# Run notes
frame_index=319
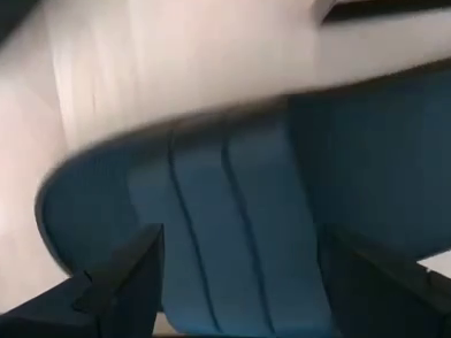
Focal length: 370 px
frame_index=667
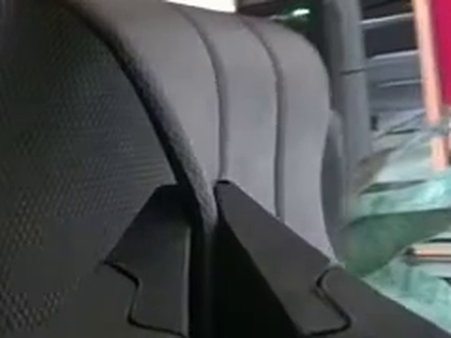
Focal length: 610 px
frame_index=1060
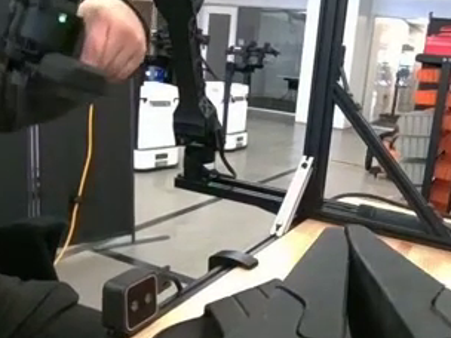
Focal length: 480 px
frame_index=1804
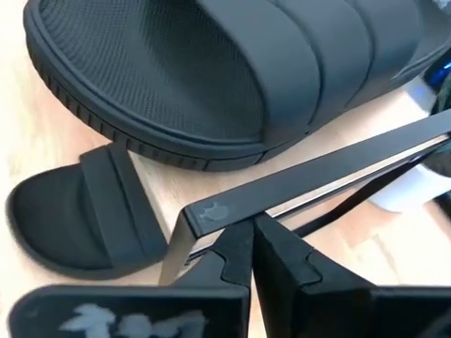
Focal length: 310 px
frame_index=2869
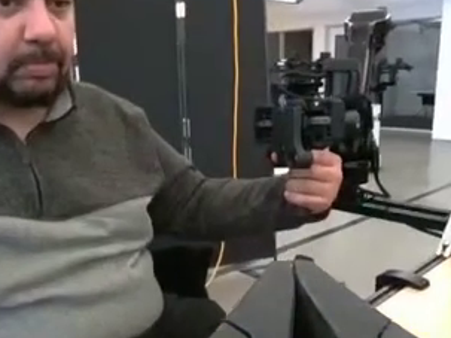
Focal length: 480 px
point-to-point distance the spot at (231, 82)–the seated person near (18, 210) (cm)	193
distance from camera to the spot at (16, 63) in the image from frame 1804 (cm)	32
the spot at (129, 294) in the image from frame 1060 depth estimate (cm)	44
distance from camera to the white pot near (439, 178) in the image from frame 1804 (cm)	28
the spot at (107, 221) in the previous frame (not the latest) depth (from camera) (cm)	22
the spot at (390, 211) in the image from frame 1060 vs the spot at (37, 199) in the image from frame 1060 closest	spot at (390, 211) in the image from frame 1060
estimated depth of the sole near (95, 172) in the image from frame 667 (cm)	13
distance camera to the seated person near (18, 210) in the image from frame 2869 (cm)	59
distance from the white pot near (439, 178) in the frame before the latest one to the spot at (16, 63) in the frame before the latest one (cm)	44
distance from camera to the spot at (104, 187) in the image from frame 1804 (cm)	23
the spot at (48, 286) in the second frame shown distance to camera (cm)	12
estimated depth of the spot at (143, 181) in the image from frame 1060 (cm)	370
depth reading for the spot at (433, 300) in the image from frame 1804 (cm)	3
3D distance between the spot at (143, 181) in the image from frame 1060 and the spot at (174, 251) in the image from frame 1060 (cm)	127
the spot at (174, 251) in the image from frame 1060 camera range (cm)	253
